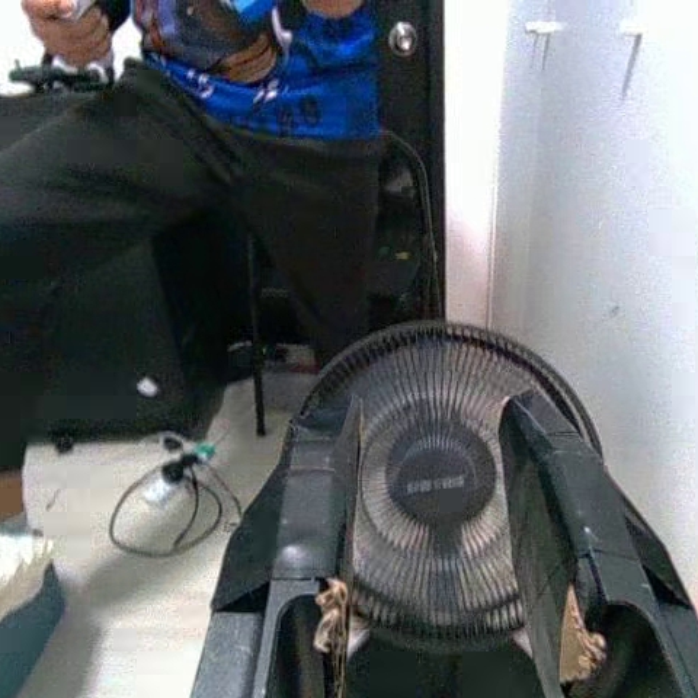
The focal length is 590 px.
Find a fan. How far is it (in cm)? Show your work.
Pixel: (435, 585)
Edge pixels: (422, 323), (507, 637)
Size in the image = sqrt((507 - 422)**2 + (637 - 323)**2) = 325 px
Physical size ~ 32.6 cm
Distance = focal length * physical size / size in the image = 590 * 32.6 / 325 = 59.2 cm
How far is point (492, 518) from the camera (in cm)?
61.9
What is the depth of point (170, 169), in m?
0.74
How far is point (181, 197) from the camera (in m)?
0.76
